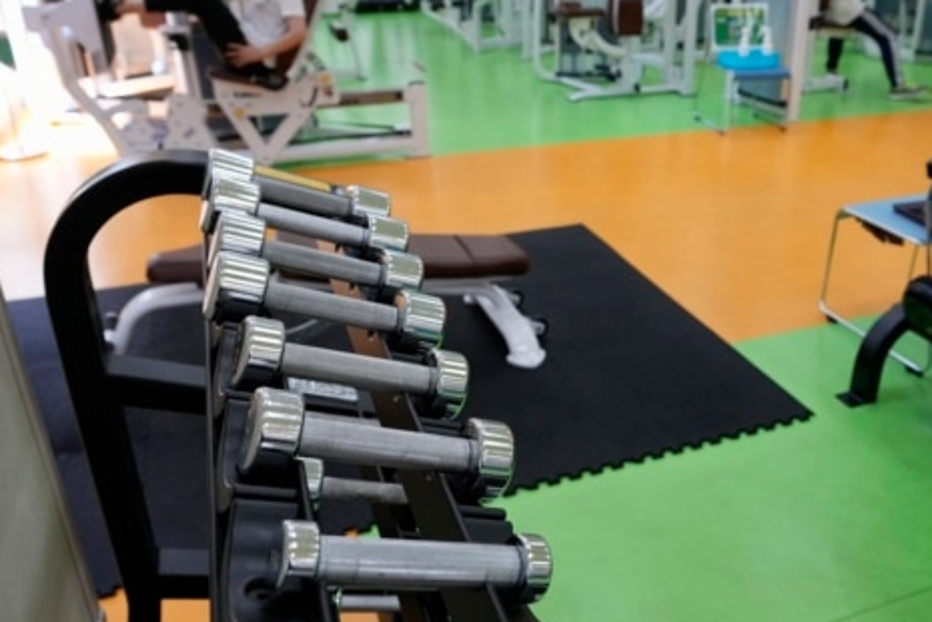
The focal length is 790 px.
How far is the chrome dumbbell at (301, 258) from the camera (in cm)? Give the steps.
Edge pixels: (211, 240), (422, 268)
Actual size: about 23.3 cm
Apparent size = sqrt((422 - 211)^2 + (268 - 240)^2) = 213 px
Distance from the camera = focal length * actual size / apparent size = 790 * 23.3 / 213 = 86.4 cm
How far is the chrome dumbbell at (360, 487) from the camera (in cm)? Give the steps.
Edge pixels: (304, 480), (402, 486)
Actual size: about 9.0 cm
Apparent size = sqrt((402 - 304)^2 + (486 - 480)^2) = 98 px
Distance from the camera = focal length * actual size / apparent size = 790 * 9.0 / 98 = 72.6 cm
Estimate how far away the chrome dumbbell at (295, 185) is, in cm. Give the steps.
Edge pixels: (205, 173), (390, 200)
Actual size: about 24.1 cm
Apparent size = sqrt((390 - 205)^2 + (200 - 173)^2) = 187 px
Distance from the camera = focal length * actual size / apparent size = 790 * 24.1 / 187 = 101.8 cm
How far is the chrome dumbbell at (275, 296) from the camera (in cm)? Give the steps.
Edge pixels: (206, 284), (444, 327)
Actual size: about 23.4 cm
Apparent size = sqrt((444 - 206)^2 + (327 - 284)^2) = 242 px
Distance from the camera = focal length * actual size / apparent size = 790 * 23.4 / 242 = 76.4 cm
